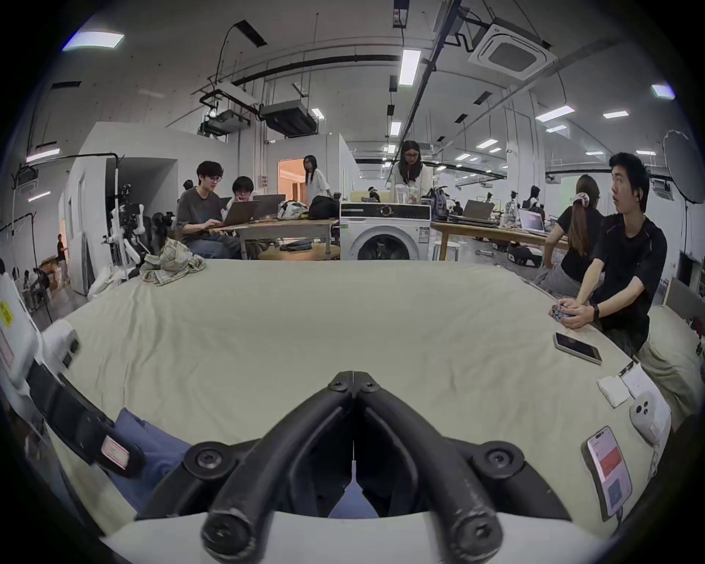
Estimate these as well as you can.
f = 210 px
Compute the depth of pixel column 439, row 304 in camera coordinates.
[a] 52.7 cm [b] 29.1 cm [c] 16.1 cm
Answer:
[a]
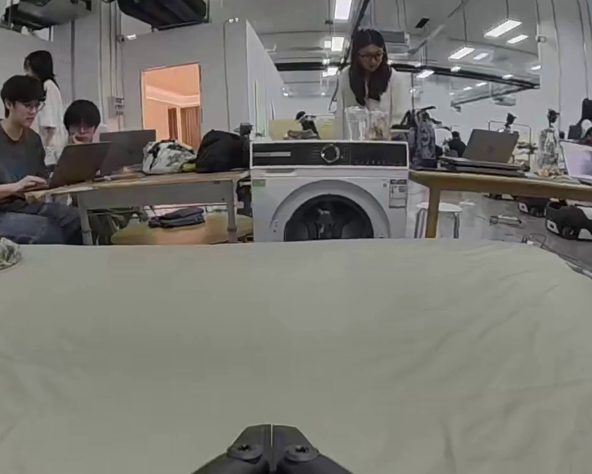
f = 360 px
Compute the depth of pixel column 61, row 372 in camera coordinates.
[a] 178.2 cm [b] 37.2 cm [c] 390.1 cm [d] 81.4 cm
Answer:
[b]
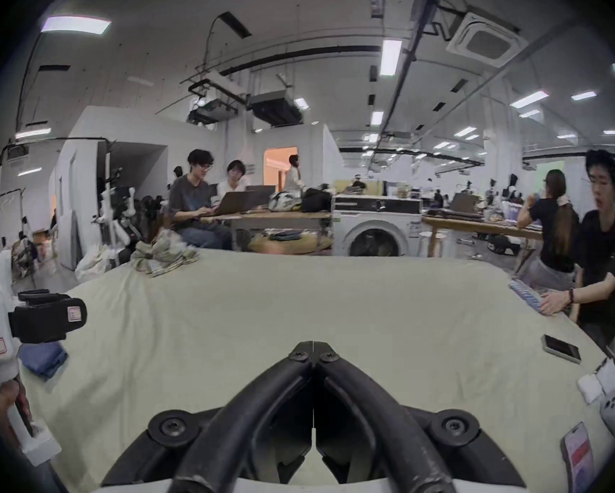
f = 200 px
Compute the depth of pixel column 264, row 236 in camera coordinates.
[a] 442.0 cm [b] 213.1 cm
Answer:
[b]
